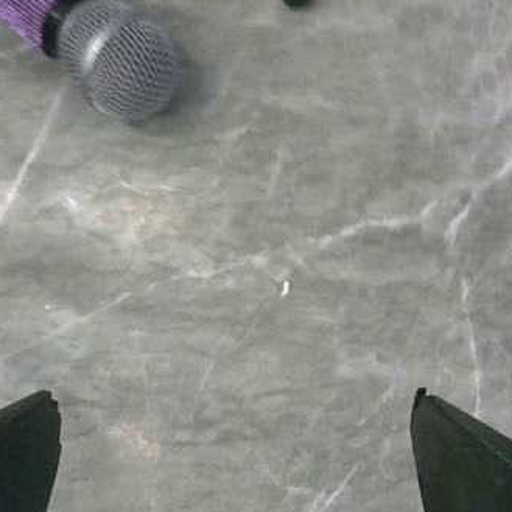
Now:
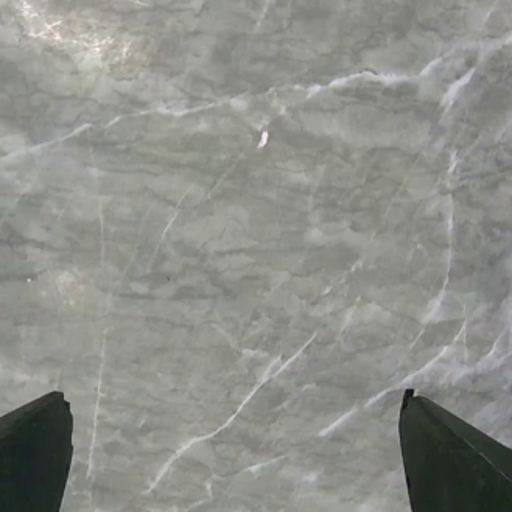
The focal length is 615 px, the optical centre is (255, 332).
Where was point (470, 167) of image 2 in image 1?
[482, 291]
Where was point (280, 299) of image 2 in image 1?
[318, 434]
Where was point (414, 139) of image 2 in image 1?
[425, 272]
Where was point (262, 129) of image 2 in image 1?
[283, 280]
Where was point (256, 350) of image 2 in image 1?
[300, 487]
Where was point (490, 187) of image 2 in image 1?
[506, 307]
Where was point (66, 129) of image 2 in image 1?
[109, 299]
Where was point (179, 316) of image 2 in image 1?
[223, 460]
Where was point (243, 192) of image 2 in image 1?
[272, 337]
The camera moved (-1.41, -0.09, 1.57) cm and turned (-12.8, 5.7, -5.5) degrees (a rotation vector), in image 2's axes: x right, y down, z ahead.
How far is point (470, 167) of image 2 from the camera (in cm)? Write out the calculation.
In image 1: (482, 291)
Lens distortion: small
Without the rotation = (482, 291) rotated by (12.8, -5.7, 5.5) degrees = (431, 172)
Shift in x = 431 - 470 = -39 px
Pixels from centre = 431 - 255 = 176 px
Depth = (focal length * move right - pixels from centre * move ahead) / shift = (615 * (-1.41) - 176 * 1.57) / (-39) = (-867.15 - 276.32) / (-39) = -1143.47 / (-39) = 29.3 cm
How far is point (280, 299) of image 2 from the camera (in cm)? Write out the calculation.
In image 1: (318, 434)
Lens distortion: small
Without the rotation = (318, 434) rotated by (12.8, -5.7, 5.5) degrees = (253, 298)
Shift in x = 253 - 280 = -27 px
Pixels from centre = 253 - 255 = -2 px
Depth = (focal length * move right - pixels from centre * move ahead) / shift = (615 * (-1.41) - (-2) * 1.57) / (-27) = (-867.15 - (-3.14)) / (-27) = -864.01 / (-27) = 32.0 cm
